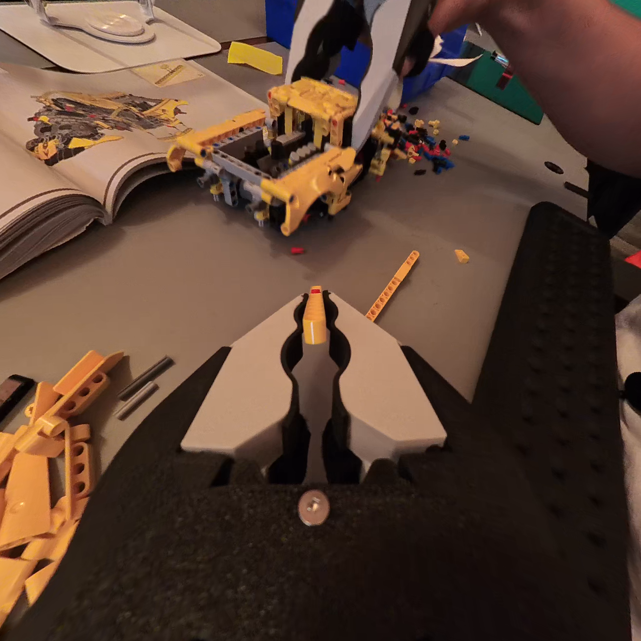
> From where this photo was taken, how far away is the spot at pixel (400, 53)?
195 mm
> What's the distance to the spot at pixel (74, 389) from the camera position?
129 mm
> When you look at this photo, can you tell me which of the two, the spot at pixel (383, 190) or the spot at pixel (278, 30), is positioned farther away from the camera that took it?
the spot at pixel (278, 30)
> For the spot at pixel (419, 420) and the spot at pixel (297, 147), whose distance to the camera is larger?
the spot at pixel (297, 147)
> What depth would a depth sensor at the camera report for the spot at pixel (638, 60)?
244 mm
